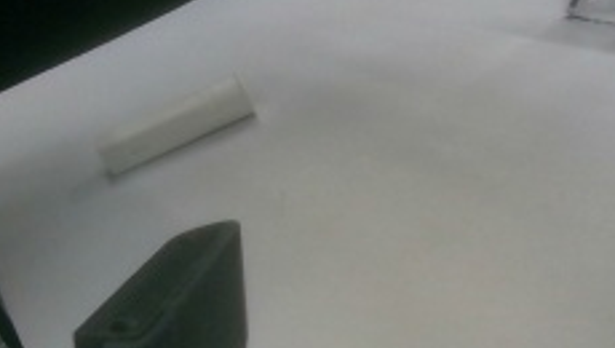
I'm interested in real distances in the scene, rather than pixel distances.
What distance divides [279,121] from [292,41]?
106mm

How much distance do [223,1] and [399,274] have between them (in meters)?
0.376

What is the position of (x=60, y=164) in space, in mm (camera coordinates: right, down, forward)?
(-149, -5, 379)

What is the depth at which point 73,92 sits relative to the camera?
0.464 meters

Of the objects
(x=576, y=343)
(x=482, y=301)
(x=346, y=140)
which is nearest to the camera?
(x=576, y=343)

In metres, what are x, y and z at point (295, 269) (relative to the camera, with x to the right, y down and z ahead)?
(-0.004, 0.040, 0.242)

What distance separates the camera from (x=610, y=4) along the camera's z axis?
307 mm

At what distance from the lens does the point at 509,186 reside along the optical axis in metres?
0.240

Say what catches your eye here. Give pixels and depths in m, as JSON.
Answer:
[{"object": "white cylinder", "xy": [175, 127], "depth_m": 0.344}]

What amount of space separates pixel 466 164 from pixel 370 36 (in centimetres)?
16.3

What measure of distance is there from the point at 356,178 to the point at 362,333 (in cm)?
9.2

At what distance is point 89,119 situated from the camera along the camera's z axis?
1.377 feet

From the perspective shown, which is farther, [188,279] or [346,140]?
[346,140]

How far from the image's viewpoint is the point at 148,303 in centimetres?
7.6

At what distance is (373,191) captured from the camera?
266 mm

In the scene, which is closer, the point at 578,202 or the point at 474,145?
the point at 578,202

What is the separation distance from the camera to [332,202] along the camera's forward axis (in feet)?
0.883

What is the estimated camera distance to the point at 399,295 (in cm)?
21.2
